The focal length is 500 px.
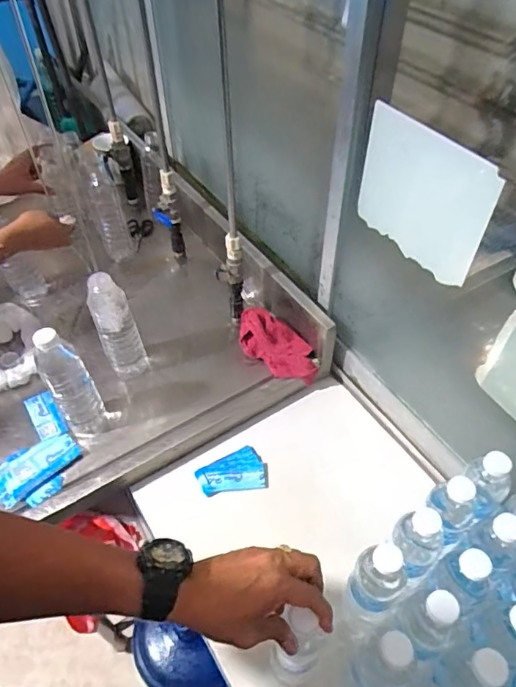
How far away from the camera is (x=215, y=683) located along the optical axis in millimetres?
1004

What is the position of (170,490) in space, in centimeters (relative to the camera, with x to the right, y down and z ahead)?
(-13.7, 23.1, 78.9)

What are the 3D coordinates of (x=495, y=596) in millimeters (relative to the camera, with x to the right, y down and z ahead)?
(276, 293, 565)

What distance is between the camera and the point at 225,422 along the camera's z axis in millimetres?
848

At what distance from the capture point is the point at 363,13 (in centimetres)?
58.5

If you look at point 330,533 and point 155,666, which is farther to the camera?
point 155,666

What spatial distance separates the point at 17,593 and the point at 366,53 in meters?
0.681

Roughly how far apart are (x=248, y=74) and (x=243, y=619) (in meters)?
1.238

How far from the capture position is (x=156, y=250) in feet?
3.707

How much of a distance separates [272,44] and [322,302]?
61.0cm

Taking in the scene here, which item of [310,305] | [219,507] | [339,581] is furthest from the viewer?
[310,305]

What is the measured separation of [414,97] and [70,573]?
35.80 inches

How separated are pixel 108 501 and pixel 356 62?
0.695 m

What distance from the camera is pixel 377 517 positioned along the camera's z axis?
0.763m

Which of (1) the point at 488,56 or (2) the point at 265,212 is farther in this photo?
(2) the point at 265,212

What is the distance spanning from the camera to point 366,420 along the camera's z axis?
0.888m

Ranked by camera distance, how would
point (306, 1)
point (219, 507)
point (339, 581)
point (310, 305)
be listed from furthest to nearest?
point (306, 1) → point (310, 305) → point (219, 507) → point (339, 581)

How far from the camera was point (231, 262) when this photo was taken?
34.49 inches

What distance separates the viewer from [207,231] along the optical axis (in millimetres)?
1104

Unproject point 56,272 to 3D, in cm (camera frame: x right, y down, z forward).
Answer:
(-43.4, -15.4, 109.9)

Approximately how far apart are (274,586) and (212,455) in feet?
1.258

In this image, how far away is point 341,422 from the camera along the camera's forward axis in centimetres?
88.6

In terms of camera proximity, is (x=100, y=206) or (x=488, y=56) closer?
(x=488, y=56)
